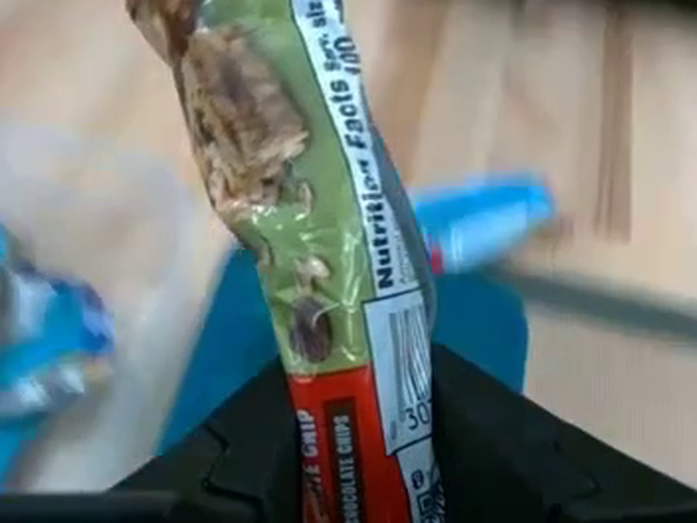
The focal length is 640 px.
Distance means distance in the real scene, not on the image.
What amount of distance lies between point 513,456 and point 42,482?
0.26 metres

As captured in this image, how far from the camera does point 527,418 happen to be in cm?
7.7

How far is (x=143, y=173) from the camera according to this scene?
0.37m

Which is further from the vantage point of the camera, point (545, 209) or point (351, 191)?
point (545, 209)

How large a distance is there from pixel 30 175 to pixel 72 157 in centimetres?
2.5

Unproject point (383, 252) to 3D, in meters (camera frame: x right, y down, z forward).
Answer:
(0.005, -0.001, 0.087)

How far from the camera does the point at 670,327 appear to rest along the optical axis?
353mm

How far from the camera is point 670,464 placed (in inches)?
12.24

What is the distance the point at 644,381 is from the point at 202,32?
312 millimetres

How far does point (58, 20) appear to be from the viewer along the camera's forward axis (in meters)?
0.43

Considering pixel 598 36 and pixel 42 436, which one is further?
pixel 598 36

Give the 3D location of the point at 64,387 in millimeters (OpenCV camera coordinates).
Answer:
(-114, 51, 250)

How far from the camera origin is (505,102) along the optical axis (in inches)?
17.10

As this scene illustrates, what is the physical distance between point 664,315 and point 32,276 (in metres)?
0.33

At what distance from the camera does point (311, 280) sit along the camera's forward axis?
0.283 ft

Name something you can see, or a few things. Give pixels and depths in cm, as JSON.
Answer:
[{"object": "multicoloured granola bar", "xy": [280, 159], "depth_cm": 8.7}]

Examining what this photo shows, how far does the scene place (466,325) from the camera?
0.937ft

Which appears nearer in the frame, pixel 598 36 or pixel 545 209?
pixel 545 209
